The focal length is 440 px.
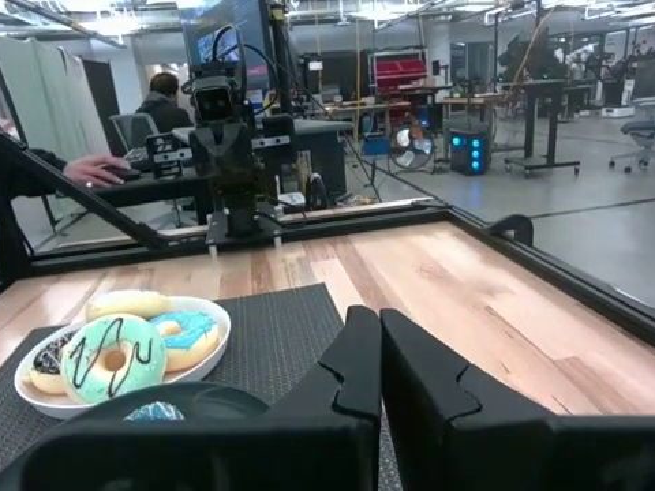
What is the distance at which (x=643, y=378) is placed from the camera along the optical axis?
14.06 inches

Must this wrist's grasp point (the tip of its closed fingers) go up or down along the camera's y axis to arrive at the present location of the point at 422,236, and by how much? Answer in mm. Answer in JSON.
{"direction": "up", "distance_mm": 34}

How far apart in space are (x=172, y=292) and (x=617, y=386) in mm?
515

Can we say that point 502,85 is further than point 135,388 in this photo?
Yes

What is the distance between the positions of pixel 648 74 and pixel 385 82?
2360 mm

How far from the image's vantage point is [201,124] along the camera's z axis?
0.57 meters

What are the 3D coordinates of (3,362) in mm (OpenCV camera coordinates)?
(-342, 123, 470)

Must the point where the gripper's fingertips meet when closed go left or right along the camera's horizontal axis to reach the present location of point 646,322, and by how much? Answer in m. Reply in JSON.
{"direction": "right", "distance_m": 0.287}

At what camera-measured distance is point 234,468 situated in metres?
0.04

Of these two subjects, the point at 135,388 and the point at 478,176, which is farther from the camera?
the point at 478,176

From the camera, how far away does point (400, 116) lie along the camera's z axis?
400.2 centimetres

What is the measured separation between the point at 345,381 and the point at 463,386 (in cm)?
1.8

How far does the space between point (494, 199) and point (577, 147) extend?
1.71 m

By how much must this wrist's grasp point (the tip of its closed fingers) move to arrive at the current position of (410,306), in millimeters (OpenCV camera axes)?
(83, 51, 401)

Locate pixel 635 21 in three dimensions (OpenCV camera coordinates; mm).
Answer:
(2677, -1953, 3785)

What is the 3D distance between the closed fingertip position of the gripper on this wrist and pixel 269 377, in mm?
319

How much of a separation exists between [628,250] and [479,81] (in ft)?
6.85

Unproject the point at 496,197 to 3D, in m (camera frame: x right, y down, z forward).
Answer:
(1.351, -0.388, 3.530)

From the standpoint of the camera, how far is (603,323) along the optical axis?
0.44 m

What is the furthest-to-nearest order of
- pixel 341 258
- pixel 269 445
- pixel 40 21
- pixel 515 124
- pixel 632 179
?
pixel 515 124 > pixel 632 179 > pixel 40 21 > pixel 341 258 > pixel 269 445

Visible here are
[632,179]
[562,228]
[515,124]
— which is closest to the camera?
[562,228]

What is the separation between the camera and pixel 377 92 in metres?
3.83

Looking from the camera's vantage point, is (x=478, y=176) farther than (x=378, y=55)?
Yes

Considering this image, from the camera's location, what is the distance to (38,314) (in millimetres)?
577

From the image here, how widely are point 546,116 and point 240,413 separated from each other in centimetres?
457.1

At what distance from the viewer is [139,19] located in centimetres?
349.1

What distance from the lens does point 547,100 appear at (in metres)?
4.06
